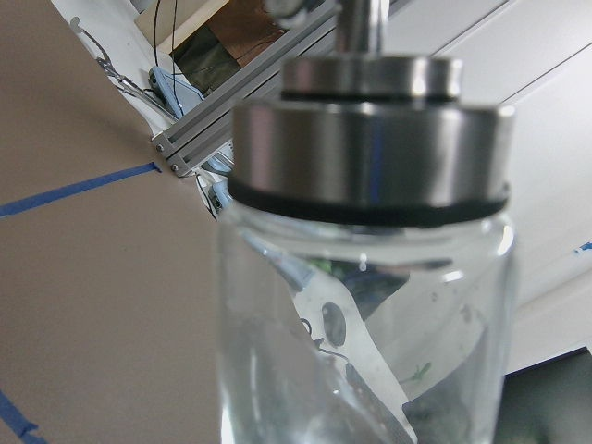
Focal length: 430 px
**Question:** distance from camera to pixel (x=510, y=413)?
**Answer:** 77.2 cm

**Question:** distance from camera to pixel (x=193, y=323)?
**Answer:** 44.4 cm

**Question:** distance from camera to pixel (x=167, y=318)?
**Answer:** 41.3 cm

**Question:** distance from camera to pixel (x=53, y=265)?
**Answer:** 33.4 cm

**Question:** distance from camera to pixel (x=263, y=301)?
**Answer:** 30.6 cm

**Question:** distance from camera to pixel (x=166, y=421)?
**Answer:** 34.0 cm

